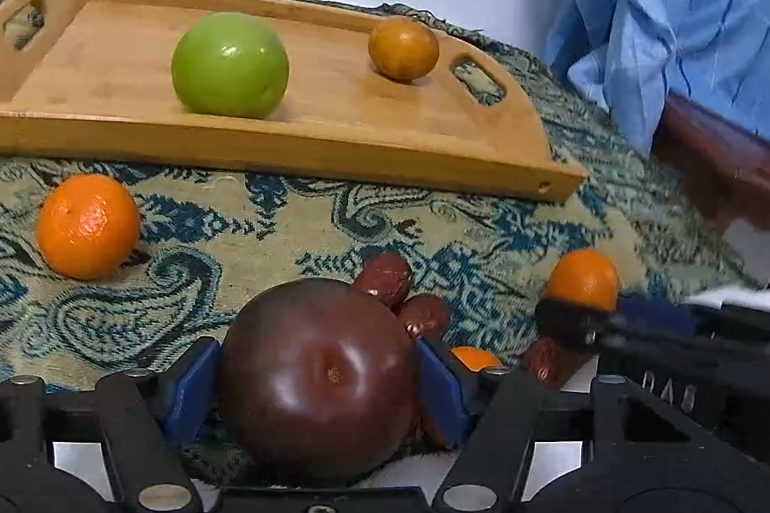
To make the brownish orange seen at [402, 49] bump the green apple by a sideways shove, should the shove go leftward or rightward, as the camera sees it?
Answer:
leftward
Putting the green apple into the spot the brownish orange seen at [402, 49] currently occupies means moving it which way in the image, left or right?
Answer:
right
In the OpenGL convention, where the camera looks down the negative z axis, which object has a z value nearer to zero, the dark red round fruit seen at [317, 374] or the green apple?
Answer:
the dark red round fruit
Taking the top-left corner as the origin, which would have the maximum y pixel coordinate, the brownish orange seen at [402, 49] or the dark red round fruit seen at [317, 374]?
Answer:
the dark red round fruit
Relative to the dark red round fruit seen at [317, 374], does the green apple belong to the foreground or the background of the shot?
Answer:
the background
